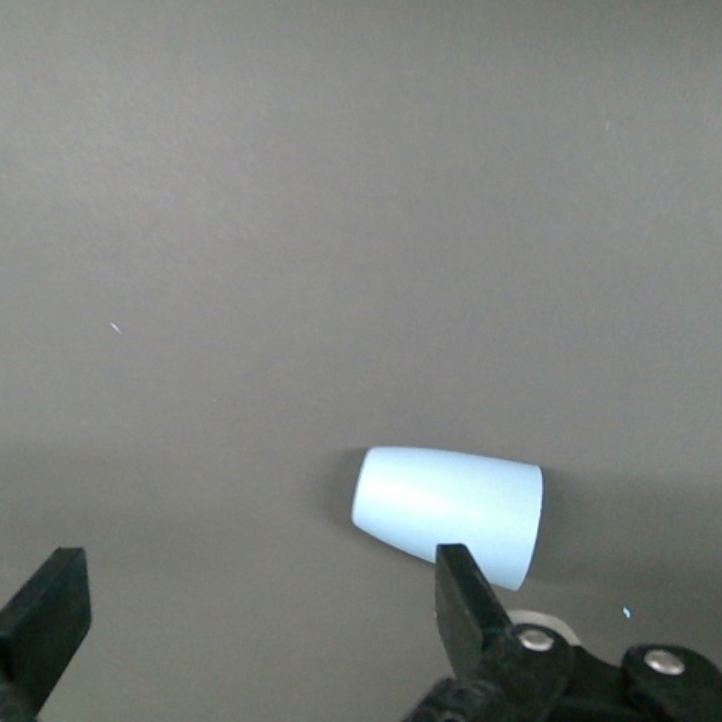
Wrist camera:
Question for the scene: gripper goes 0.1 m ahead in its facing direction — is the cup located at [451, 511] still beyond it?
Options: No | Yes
Yes

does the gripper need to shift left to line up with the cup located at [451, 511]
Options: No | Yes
No

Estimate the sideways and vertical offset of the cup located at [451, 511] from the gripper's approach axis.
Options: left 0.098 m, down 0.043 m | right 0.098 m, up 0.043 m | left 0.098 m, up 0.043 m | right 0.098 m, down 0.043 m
right 0.098 m, down 0.043 m

